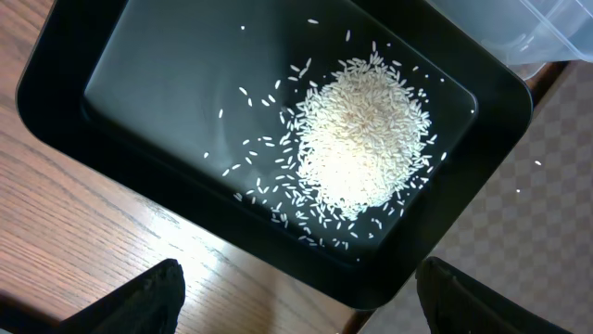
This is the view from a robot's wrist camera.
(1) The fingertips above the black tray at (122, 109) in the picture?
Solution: no
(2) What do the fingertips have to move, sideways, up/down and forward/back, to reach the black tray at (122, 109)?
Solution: left by 5in, up by 1in, forward by 5in
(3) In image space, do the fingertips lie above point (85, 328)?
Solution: yes
